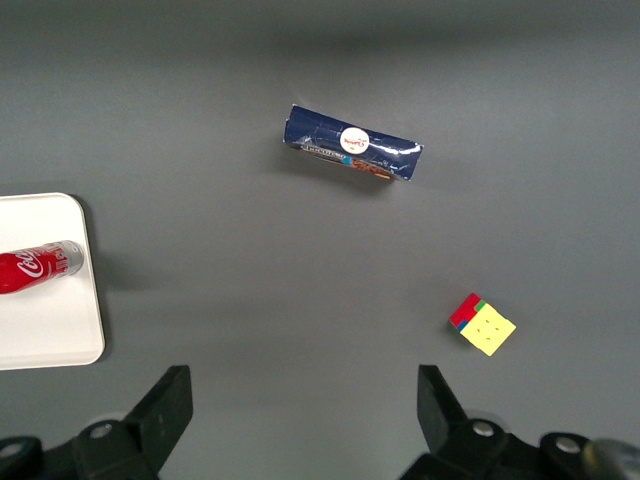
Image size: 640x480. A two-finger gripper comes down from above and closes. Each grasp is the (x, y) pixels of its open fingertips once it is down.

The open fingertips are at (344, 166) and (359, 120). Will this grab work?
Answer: Yes

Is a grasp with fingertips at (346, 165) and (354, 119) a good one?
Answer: Yes

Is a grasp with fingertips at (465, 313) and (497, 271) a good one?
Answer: No

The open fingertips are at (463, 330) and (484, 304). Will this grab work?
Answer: No

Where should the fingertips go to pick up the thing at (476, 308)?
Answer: [[461, 345], [499, 299]]

